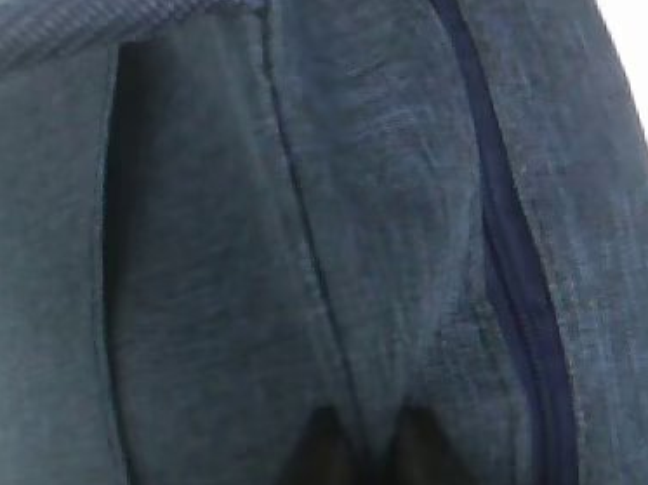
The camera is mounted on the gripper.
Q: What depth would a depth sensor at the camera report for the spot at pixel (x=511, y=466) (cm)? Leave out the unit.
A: 11.1
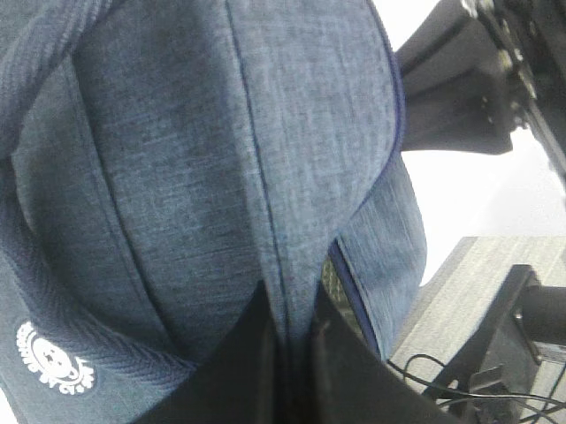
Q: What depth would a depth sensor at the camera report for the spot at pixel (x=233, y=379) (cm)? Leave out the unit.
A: 7.3
